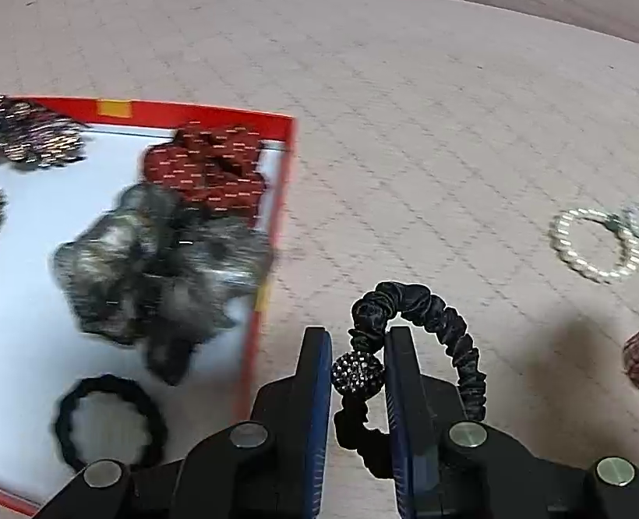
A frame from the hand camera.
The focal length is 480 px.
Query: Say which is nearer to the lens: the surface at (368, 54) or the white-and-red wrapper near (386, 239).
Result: I can't see the white-and-red wrapper here.
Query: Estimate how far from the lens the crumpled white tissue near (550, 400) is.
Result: This image doesn't seem to have a crumpled white tissue in it.
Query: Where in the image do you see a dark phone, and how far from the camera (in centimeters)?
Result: I don't see the dark phone anywhere in the frame.
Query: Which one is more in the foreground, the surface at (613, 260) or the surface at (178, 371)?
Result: the surface at (178, 371)
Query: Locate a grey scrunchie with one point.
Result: (160, 266)
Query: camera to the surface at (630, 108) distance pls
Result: roughly 40.4 centimeters
